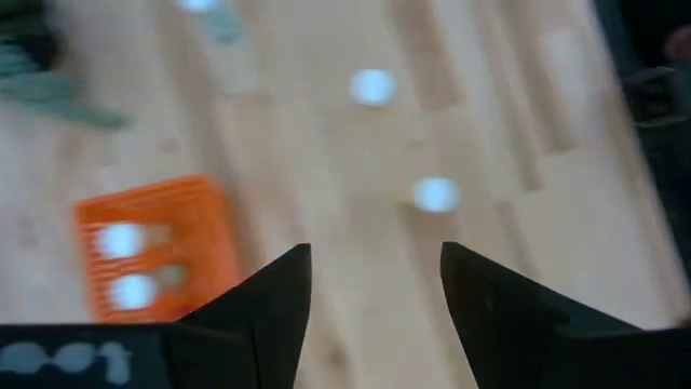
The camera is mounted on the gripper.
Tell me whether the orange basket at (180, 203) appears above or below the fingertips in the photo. The orange basket at (180, 203) appears above the fingertips in the photo.
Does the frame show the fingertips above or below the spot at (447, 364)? In the frame, the fingertips are above the spot at (447, 364).
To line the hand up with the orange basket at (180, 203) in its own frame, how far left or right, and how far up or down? It's 163 millimeters left and 58 millimeters down.
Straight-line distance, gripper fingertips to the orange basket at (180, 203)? I'd put it at 264 millimeters.
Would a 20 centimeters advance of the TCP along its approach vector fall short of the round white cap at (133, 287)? No
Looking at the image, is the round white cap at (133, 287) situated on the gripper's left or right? Hmm, left.
